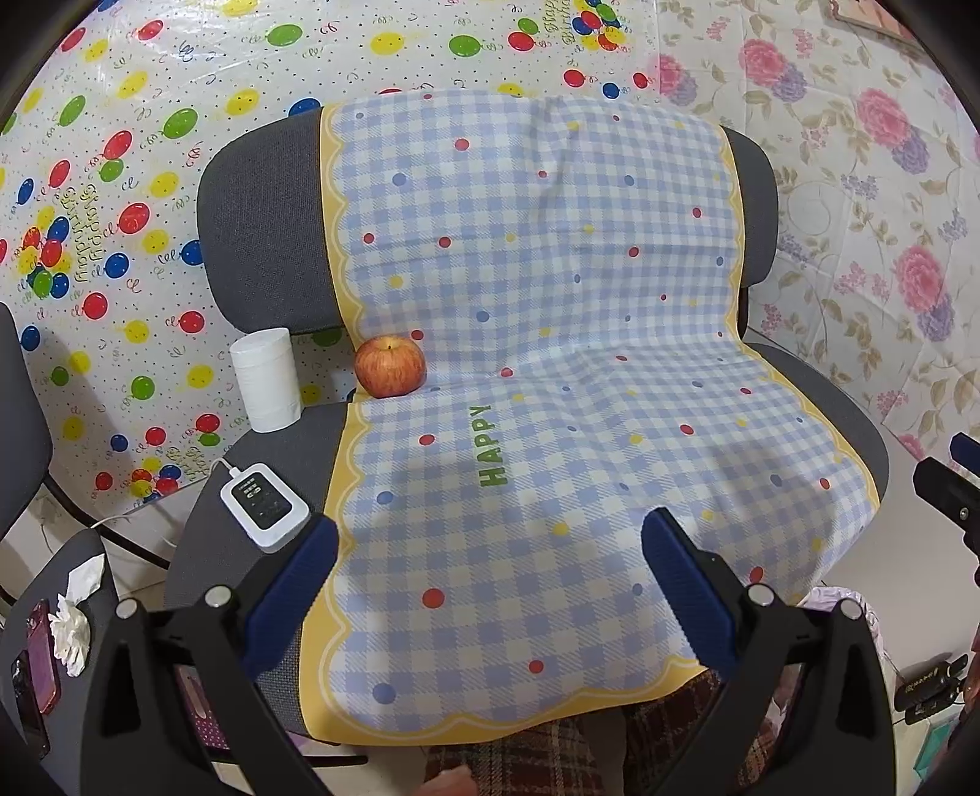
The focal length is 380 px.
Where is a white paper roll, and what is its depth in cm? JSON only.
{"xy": [263, 360], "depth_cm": 35.0}
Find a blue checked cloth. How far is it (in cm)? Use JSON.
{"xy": [556, 253], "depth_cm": 41.7}
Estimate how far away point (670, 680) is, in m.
0.201
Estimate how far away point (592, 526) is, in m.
0.265
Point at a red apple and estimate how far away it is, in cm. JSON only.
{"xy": [389, 363], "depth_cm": 40.4}
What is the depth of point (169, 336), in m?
0.417
